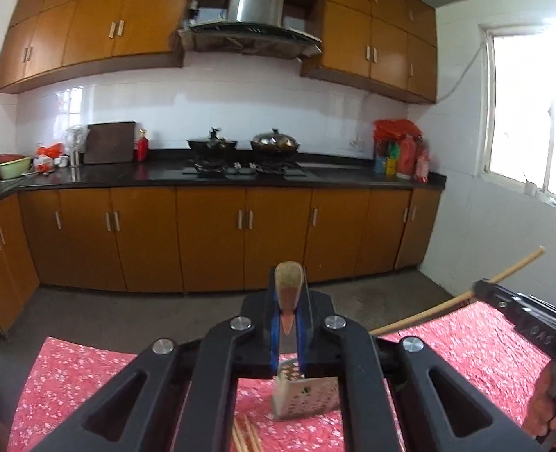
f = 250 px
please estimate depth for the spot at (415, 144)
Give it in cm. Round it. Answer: 171
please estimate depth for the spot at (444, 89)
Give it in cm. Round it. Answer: 153
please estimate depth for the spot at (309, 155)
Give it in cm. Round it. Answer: 193
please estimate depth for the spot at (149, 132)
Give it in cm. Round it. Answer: 156
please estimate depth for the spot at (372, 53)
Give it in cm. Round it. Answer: 138
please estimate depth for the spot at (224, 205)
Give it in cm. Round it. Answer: 133
